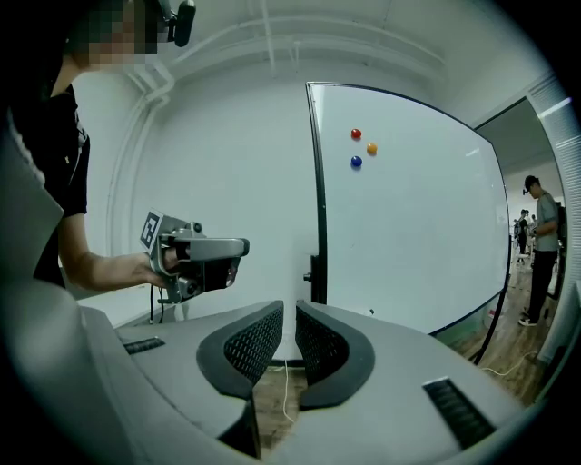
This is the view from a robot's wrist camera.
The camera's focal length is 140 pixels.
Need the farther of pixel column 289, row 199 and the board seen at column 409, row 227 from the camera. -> pixel column 289, row 199
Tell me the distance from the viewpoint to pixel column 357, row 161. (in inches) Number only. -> 12.5
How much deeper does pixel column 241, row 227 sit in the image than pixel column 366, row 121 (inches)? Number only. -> 25.3
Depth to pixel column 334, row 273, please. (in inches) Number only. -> 12.4
